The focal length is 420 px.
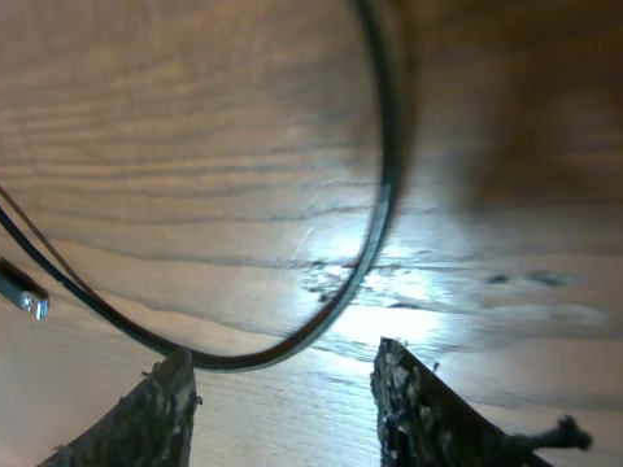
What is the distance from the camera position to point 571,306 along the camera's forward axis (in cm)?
11.4

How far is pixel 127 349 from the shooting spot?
205 millimetres

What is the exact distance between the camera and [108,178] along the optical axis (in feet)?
0.52

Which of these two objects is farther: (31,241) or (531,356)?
(31,241)

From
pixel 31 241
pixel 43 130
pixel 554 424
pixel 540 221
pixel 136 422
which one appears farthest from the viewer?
pixel 31 241

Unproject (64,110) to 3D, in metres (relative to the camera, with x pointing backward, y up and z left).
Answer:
(-0.154, 0.048, 0.096)

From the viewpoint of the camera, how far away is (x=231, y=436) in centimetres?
20.1

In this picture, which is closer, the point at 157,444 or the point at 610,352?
the point at 157,444

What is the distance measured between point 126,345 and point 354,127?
162mm

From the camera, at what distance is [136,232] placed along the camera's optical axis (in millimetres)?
166

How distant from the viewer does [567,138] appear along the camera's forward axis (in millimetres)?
98

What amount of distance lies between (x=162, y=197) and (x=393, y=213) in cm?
8.5

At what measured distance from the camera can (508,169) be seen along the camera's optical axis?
0.345 feet

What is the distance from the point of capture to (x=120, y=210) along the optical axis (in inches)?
6.48

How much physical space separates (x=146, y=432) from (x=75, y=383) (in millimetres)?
228

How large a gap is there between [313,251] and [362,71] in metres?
0.06

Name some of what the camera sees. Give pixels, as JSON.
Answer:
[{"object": "thin black cable", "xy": [386, 169]}]

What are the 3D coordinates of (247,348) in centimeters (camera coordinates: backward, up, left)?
(-16.9, -4.6, 2.6)
